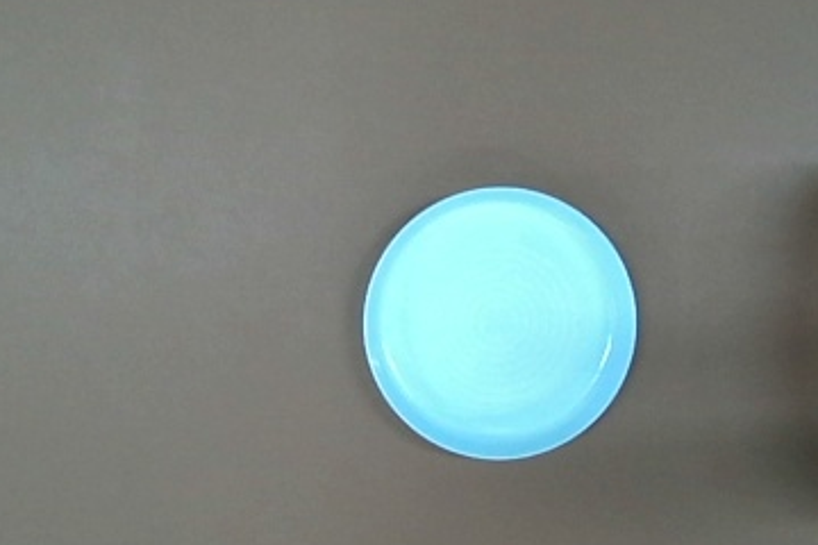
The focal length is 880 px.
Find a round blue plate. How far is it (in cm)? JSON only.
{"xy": [498, 323], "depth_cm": 61.3}
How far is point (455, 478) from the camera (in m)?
0.625
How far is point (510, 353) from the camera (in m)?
0.615
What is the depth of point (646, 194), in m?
0.617
